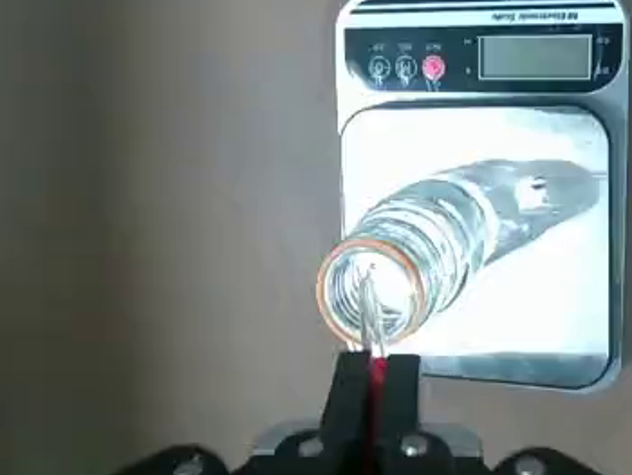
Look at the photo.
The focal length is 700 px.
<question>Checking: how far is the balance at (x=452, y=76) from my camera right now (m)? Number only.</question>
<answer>0.354</answer>
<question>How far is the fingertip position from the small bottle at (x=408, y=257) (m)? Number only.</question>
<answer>0.102</answer>
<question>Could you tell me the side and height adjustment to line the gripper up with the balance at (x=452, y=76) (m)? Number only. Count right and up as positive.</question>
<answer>0.023, 0.064</answer>
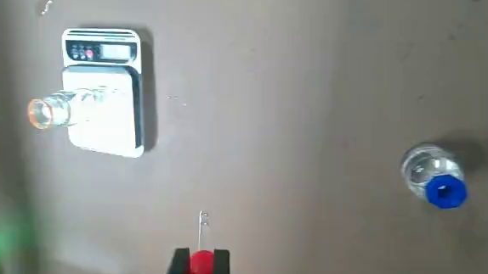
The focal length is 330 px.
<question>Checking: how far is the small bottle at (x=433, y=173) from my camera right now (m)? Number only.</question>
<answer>0.357</answer>
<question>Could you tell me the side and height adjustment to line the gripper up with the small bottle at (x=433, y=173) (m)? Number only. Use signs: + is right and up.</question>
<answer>0.239, 0.005</answer>
